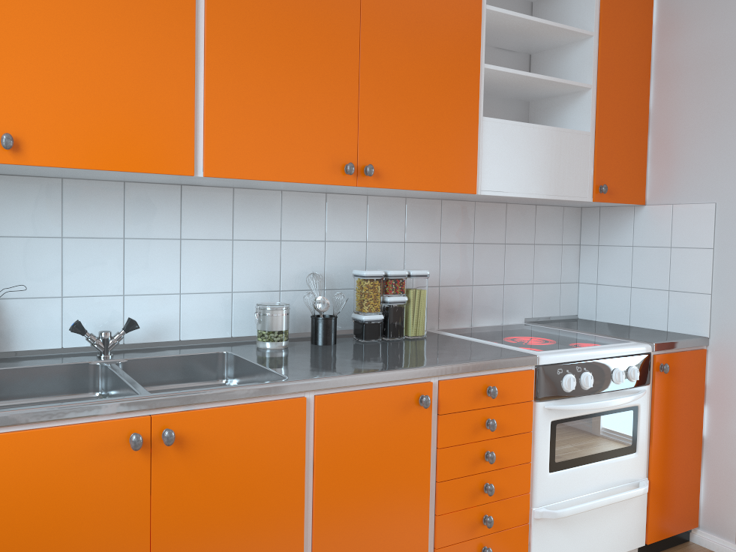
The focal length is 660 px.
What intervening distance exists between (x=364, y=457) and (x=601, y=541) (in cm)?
114

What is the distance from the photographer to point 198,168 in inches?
75.2

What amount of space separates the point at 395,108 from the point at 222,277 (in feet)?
2.75

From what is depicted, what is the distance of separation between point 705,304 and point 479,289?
0.91 meters

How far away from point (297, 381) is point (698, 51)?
2.22 metres

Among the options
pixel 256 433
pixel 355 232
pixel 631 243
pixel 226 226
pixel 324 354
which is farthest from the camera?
pixel 631 243

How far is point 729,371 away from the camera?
8.87ft

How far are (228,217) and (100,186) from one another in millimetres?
439

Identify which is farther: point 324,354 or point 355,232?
point 355,232

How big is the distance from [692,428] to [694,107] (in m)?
1.32

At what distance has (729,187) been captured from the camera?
269 centimetres

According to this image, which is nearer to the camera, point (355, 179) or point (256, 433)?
point (256, 433)

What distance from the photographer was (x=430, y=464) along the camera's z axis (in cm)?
202

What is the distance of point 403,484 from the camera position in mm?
1973

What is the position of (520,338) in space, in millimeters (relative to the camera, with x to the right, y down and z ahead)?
(593, 244, 2611)

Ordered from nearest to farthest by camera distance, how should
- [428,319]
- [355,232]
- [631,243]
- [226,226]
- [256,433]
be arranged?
1. [256,433]
2. [226,226]
3. [355,232]
4. [428,319]
5. [631,243]

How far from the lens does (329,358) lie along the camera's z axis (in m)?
2.08

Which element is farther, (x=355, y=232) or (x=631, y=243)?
(x=631, y=243)

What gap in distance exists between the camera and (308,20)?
2055mm

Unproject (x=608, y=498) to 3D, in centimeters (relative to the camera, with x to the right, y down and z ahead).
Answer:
(86, 79, 241)

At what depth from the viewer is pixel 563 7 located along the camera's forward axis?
290 centimetres

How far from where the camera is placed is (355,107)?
7.10 feet

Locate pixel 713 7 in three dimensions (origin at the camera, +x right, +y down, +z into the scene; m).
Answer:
(1.40, -1.09, 2.73)
